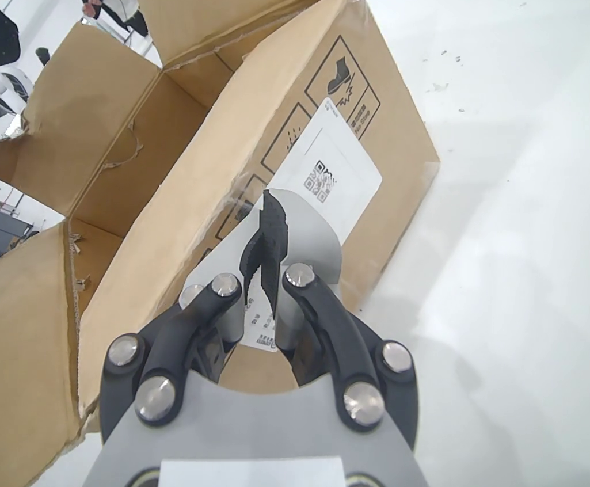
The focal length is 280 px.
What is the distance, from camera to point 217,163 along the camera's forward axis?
13.1 centimetres

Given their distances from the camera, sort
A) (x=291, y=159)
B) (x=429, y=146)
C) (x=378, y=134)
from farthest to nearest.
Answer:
(x=429, y=146)
(x=378, y=134)
(x=291, y=159)

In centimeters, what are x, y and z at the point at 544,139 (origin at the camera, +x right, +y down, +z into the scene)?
(16.9, -7.0, 18.2)

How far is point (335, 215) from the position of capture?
0.16 meters

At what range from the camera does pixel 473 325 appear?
0.579 feet

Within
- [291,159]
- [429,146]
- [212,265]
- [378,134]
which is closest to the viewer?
[212,265]

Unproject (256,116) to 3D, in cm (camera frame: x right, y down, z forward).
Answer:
(-1.8, -5.9, 12.2)

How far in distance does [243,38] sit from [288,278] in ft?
0.63

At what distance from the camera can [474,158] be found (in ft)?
0.69

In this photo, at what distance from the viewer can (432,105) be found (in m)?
0.24

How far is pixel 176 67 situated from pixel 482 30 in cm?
30.5

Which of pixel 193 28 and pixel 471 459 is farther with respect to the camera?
pixel 193 28

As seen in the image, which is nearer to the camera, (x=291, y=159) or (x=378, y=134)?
(x=291, y=159)

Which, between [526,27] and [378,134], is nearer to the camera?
[378,134]

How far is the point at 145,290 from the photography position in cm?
12.7

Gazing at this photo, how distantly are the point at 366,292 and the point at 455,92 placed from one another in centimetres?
19.2

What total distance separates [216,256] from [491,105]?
0.24 metres

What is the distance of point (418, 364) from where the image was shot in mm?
187

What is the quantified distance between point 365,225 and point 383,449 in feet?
0.47

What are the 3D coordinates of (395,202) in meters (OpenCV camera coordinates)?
(0.071, -0.029, 0.199)

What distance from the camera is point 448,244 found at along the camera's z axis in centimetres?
20.3

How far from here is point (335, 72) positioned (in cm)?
12.5

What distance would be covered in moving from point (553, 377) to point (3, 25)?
518mm
